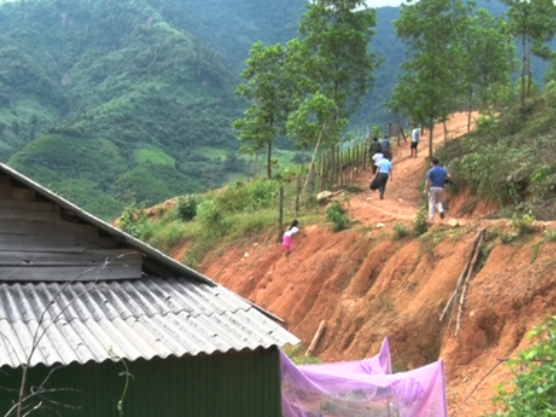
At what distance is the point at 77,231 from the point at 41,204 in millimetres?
461

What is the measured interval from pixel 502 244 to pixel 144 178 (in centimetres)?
4729

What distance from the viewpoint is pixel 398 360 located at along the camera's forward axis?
1143 centimetres

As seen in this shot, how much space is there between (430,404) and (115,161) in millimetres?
56028

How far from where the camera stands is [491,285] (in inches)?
436

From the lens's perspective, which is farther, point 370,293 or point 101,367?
point 370,293

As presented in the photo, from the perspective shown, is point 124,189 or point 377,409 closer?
point 377,409

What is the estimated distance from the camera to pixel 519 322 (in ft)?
33.8

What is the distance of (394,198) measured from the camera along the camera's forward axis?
19.6m

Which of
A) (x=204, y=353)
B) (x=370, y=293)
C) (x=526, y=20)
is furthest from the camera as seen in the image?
(x=526, y=20)

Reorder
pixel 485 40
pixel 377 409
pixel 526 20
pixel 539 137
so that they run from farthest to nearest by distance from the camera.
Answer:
pixel 485 40 → pixel 526 20 → pixel 539 137 → pixel 377 409

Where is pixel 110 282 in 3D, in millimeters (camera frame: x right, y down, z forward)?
(-1779, 784, 6960)

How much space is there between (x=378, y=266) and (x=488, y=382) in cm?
456

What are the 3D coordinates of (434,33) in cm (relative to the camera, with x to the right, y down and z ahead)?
(537, -604, 2399)

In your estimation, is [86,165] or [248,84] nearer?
[248,84]

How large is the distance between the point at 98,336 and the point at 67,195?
4606 centimetres

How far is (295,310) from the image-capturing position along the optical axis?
48.5ft

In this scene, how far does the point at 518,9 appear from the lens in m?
23.0

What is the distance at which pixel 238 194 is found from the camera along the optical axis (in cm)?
2365

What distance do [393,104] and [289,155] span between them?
1564 inches

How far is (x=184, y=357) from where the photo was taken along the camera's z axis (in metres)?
6.06

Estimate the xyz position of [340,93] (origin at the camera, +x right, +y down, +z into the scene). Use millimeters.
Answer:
(2179, -4061, 24127)

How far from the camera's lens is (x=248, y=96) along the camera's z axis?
83.3 ft
